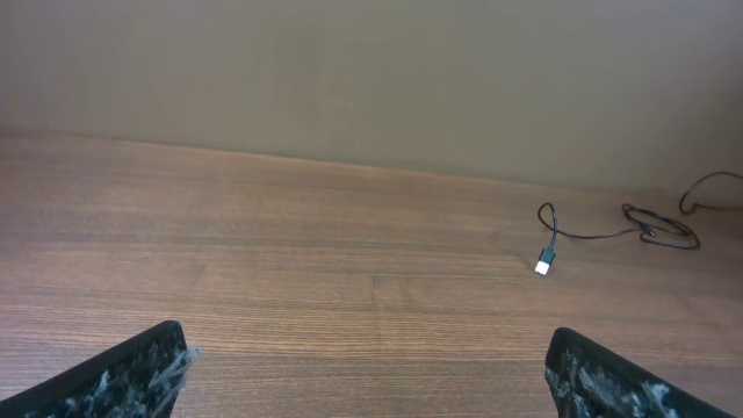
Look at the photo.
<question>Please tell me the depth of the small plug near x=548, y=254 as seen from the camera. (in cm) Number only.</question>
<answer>45.2</answer>
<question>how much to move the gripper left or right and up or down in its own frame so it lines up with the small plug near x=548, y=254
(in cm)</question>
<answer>21.2 to the right, 17.5 down</answer>
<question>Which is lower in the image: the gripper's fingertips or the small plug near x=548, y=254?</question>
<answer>the gripper's fingertips</answer>
